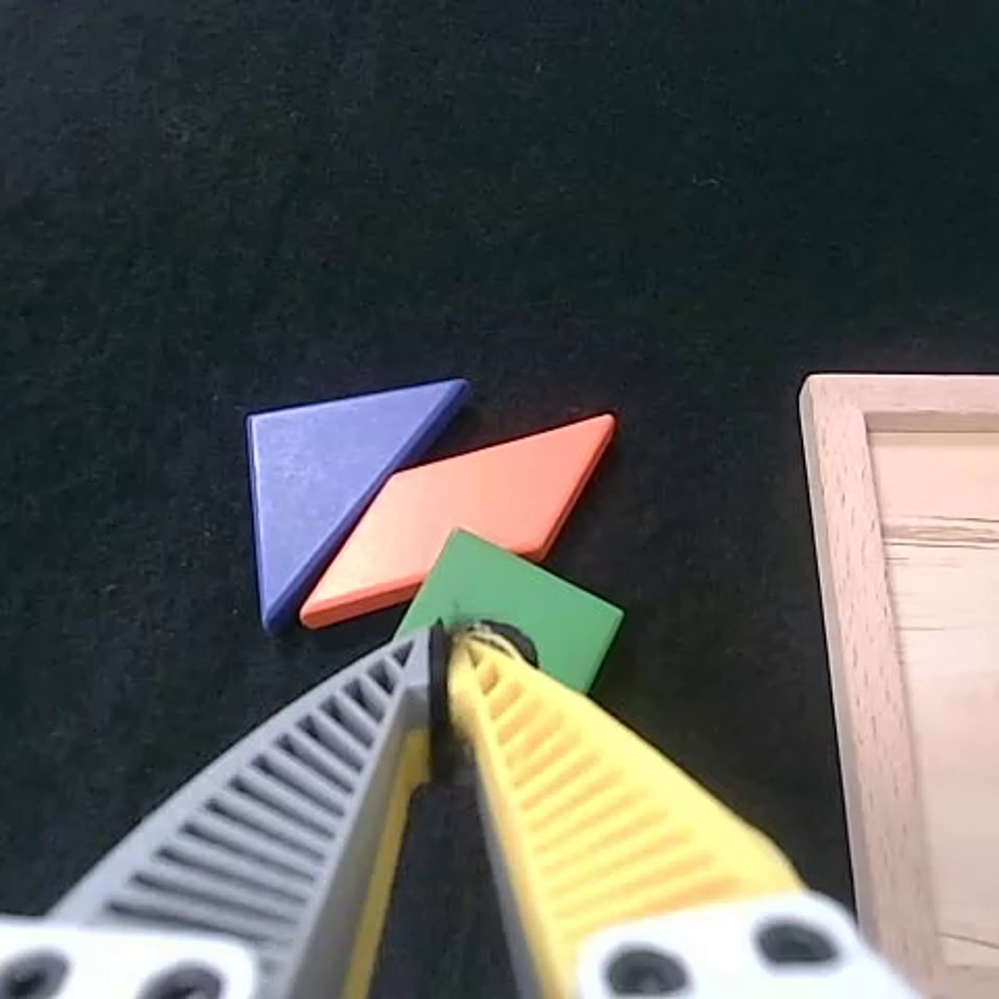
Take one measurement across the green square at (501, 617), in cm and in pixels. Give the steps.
Physical size ≈ 3.4 cm
Endpoints: (425, 581), (599, 663)
Apparent size = √((599 − 425)² + (663 − 581)²) = 192 px
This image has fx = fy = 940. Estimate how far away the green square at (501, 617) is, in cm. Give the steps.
Depth = focal length × physical size ÷ apparent size = 940 × 3.4 ÷ 192 = 16.6 cm
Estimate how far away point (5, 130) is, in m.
0.247
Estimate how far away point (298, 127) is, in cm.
24.4
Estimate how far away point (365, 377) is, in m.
0.208
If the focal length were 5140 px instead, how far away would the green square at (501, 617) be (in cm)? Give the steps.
Depth = focal length × physical size ÷ apparent size = 5140 × 3.4 ÷ 192 = 91.0 cm
